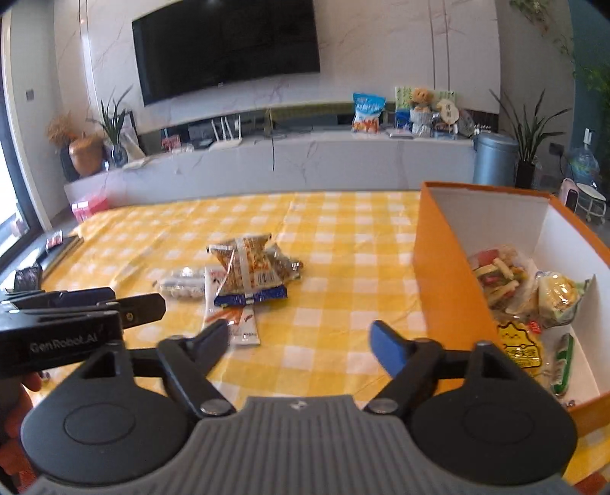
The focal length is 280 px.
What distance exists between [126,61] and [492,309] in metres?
2.339

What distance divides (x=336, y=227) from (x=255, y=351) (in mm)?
258

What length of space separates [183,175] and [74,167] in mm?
1207

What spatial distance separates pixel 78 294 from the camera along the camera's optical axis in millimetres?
170

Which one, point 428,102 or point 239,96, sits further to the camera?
point 239,96

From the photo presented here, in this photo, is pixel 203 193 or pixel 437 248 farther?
pixel 203 193

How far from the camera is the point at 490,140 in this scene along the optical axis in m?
1.127

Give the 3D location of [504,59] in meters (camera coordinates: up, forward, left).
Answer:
(1.262, 1.125, -1.297)

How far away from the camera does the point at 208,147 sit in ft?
5.337

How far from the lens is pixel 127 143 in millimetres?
1717

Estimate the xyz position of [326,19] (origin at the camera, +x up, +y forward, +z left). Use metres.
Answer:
(1.366, 1.213, -0.148)

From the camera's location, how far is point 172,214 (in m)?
0.595

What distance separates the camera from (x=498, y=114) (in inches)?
53.28

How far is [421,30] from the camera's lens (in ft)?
3.823

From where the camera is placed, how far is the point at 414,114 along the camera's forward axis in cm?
140.2

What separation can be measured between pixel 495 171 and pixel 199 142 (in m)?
1.780
